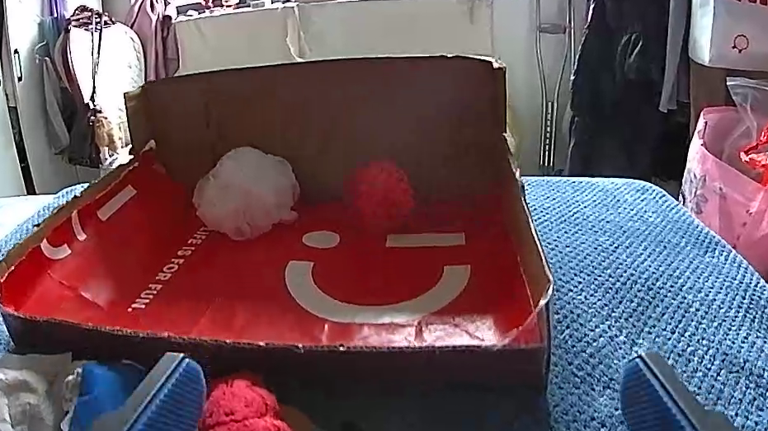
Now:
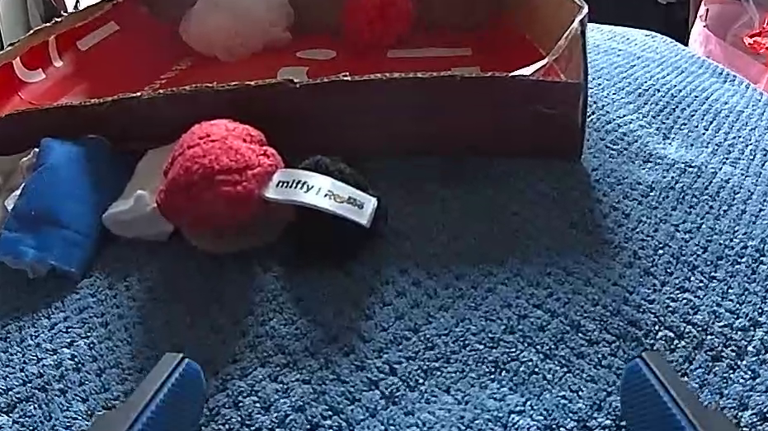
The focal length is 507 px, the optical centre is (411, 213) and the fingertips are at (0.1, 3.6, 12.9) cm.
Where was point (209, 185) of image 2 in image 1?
out of view
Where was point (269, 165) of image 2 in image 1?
out of view
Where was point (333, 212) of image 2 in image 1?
out of view
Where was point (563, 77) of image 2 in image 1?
[529, 343]
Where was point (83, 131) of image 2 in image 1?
[118, 355]
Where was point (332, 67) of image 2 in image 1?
[336, 257]
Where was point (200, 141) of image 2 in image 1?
[227, 418]
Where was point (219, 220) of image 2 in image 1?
out of view
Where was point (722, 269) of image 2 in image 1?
out of view
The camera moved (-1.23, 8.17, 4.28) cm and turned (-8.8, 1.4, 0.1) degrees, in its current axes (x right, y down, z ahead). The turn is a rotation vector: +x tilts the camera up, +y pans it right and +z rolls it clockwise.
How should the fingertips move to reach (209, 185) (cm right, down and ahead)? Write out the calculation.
In image 1: out of view, so can't triangulate
Estimated depth: about 14.7 cm
Right of the camera: about -6.2 cm
Down from the camera: about -0.9 cm
From the fingertips = (right, down, depth) - fingertips = (-6.2, -0.9, 14.7) - (0.1, 3.6, 12.9) = (-6.3, -4.5, 1.8) cm
Is that point where the fingertips would close? no
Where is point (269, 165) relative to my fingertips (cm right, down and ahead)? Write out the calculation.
In image 1: out of view, so can't triangulate
Estimated depth: about 15.9 cm
Right of the camera: about -4.6 cm
Down from the camera: about -1.6 cm
From the fingertips = (right, down, depth) - fingertips = (-4.6, -1.6, 15.9) - (0.1, 3.6, 12.9) = (-4.7, -5.2, 3.0) cm
Is that point where the fingertips would close? no
